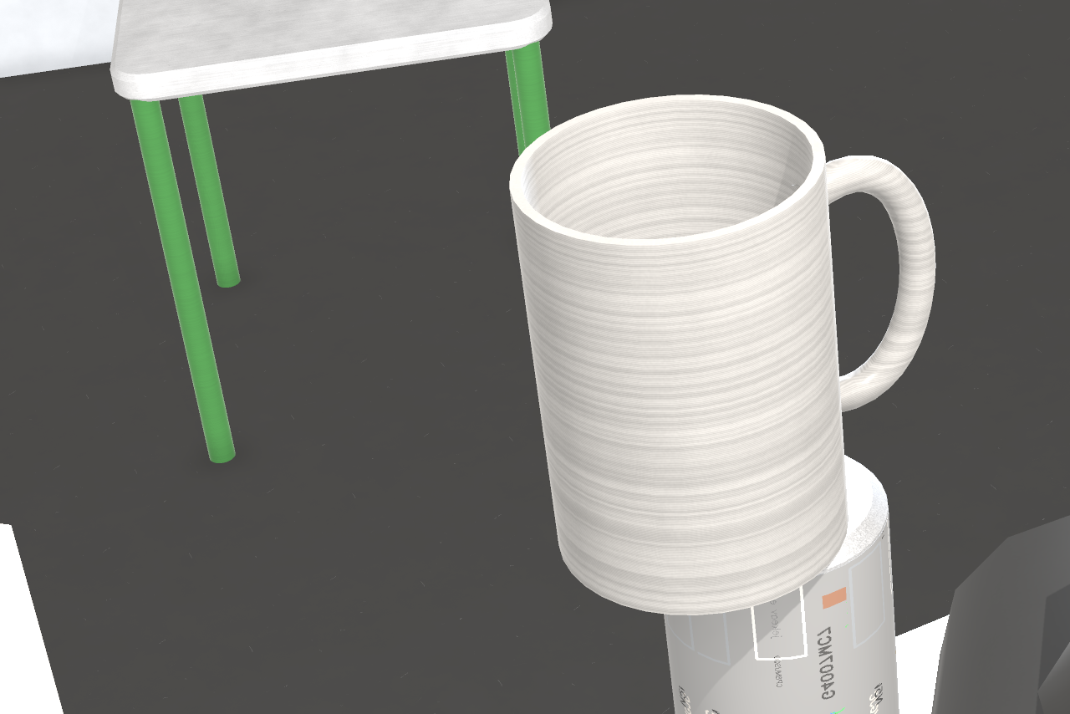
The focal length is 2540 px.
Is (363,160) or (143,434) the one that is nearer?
(143,434)

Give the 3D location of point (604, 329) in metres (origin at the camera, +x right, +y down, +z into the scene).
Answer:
(0.017, -0.007, 0.632)

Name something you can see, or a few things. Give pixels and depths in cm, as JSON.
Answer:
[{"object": "mug", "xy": [700, 344], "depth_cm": 62.9}]

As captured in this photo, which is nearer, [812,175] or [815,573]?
[812,175]

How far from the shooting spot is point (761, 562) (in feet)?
2.189

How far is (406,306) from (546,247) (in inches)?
91.67

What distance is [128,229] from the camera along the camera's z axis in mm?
3199

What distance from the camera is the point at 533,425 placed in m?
2.711

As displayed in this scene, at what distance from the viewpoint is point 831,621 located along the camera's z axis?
0.699 meters

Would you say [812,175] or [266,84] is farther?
[266,84]

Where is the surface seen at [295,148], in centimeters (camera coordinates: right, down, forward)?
(-31.5, -27.4, 333.8)

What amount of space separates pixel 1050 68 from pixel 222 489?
1.271 metres

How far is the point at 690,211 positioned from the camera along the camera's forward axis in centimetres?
69.7

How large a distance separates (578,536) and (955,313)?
7.118 ft

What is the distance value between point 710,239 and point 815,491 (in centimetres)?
9.0

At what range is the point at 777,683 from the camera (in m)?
0.708

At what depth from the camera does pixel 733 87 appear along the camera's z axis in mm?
3339

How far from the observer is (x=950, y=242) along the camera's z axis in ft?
9.628
